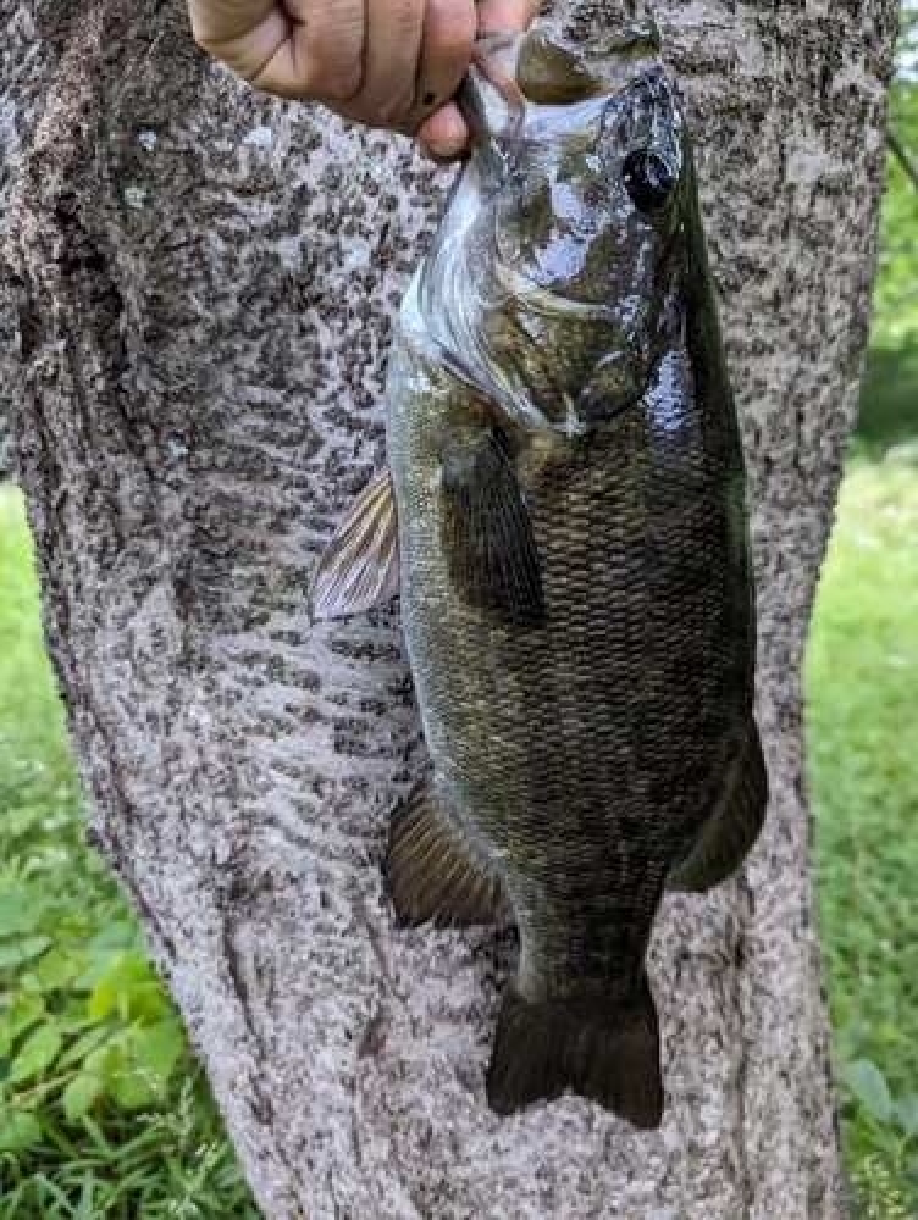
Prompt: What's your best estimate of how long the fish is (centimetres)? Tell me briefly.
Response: My estimate is 38 cm.

